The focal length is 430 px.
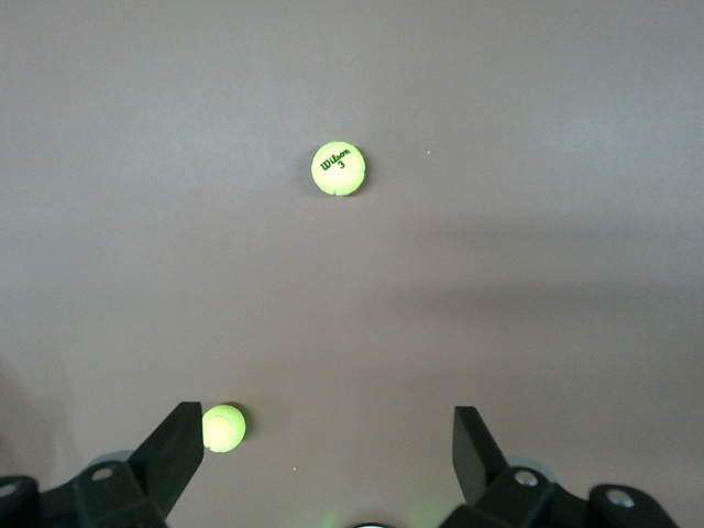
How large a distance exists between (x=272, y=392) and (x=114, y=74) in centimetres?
50.4

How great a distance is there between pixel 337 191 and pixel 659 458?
64.0cm

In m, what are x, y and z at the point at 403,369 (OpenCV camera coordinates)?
(0.072, 0.151, 0.642)

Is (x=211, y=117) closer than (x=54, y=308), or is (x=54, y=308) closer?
(x=211, y=117)

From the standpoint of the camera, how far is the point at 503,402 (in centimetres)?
64.6

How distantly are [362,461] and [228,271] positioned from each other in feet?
1.199

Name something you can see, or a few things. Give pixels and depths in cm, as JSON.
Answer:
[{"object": "ball", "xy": [338, 169], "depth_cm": 53.2}]

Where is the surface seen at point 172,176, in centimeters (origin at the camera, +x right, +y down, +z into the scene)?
(-25.9, -13.0, 59.9)

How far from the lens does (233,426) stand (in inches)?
24.43

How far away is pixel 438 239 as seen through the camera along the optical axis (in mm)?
602

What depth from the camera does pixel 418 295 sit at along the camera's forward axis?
619 mm

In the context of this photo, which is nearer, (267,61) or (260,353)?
(267,61)

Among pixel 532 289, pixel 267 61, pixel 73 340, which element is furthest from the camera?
pixel 73 340

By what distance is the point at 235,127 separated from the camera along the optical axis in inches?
22.92

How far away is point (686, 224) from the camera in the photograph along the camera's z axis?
58.4 centimetres

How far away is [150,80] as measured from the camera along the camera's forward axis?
1.884 ft

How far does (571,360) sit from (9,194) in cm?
85.9

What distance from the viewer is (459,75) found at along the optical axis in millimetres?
558
